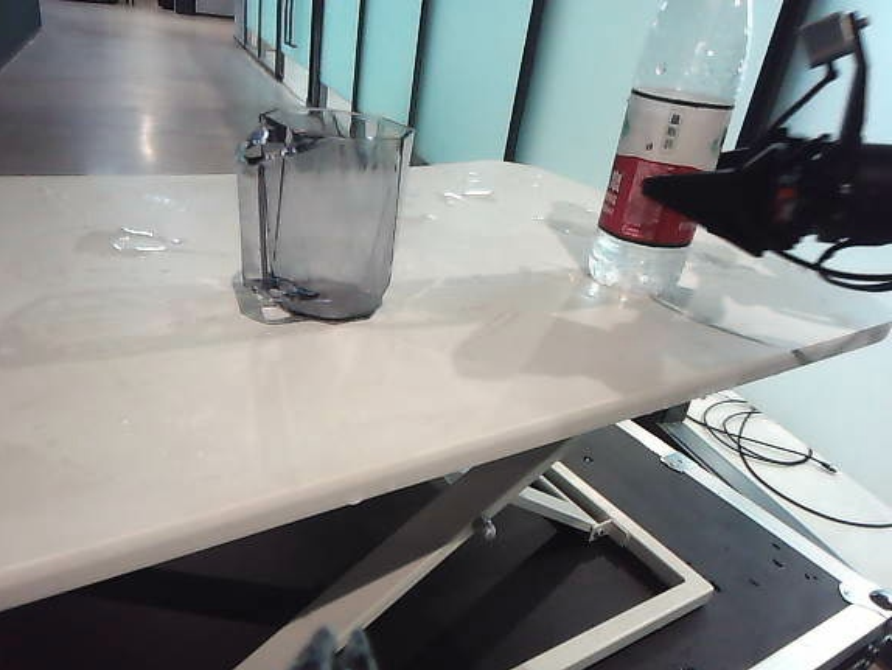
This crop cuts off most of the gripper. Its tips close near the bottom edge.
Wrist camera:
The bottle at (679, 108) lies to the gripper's right.
